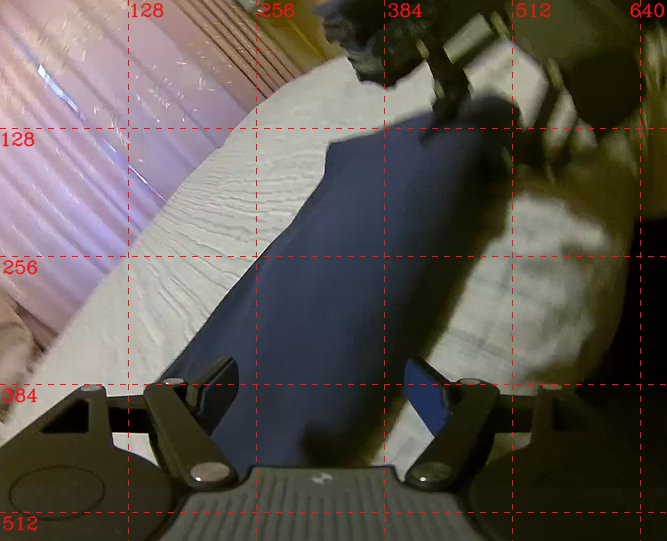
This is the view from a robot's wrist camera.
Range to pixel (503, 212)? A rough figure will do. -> 22cm.
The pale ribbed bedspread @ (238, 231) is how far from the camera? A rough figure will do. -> 60cm.
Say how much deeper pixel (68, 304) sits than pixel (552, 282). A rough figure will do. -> 163cm.
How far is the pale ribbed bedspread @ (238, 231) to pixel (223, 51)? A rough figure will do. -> 191cm.
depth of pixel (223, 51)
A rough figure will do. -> 193cm.
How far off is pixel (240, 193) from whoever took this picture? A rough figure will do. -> 76cm.
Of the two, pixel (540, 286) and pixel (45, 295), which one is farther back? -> Pixel (45, 295).
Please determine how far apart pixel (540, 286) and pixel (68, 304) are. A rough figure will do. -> 233cm.
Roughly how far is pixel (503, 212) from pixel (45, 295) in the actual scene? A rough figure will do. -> 234cm.
